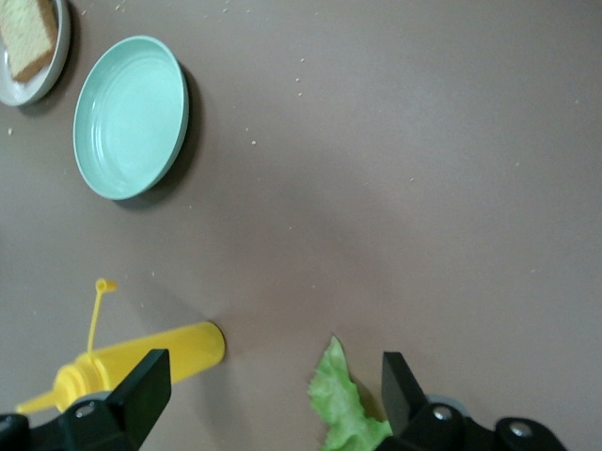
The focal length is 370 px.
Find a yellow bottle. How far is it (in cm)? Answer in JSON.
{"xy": [198, 347], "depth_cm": 35.4}
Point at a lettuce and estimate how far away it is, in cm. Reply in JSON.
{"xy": [333, 394], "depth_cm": 32.0}
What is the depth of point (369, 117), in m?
0.326
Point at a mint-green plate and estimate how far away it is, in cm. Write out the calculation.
Location: (130, 122)
Endpoints: (111, 199), (151, 37)
Apparent span = sqrt((151 - 111)^2 + (199 - 37)^2) = 167 px
Real span ≈ 19.9 cm
Depth = focal length * real span / apparent span = 370 * 19.9 / 167 = 44.1 cm
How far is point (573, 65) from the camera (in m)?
0.260
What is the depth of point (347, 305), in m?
0.326
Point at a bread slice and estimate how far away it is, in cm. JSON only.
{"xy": [28, 21], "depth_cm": 54.5}
